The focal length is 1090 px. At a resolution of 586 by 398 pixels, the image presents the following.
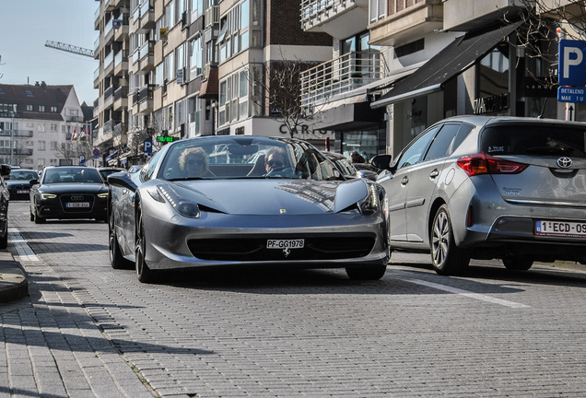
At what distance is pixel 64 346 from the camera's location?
603 cm

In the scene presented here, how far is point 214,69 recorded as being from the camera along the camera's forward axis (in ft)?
190

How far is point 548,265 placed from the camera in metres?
13.8

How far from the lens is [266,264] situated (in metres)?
8.99

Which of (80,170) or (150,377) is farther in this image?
(80,170)

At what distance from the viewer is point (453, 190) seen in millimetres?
10695

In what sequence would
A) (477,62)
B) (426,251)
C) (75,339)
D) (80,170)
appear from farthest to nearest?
1. (80,170)
2. (477,62)
3. (426,251)
4. (75,339)

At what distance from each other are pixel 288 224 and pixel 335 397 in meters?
4.25

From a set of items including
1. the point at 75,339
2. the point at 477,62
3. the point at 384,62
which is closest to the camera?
the point at 75,339

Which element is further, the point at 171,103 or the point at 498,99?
the point at 171,103

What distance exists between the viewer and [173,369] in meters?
5.33

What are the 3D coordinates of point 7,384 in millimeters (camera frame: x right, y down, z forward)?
(-1291, 840, 4930)

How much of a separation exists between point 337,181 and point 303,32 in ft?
135

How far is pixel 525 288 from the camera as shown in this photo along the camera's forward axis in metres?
9.50

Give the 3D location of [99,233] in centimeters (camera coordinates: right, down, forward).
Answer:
(-379, 68, 2128)

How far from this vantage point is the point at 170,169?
10055 millimetres

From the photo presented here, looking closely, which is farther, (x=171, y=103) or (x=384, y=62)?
(x=171, y=103)

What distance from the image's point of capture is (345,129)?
1628 inches

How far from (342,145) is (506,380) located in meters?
37.8

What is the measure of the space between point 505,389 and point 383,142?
102 ft

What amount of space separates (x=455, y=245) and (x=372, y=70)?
2595cm

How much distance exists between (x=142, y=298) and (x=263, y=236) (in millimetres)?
1135

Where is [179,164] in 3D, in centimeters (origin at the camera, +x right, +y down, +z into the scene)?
(-105, -32, 1008)
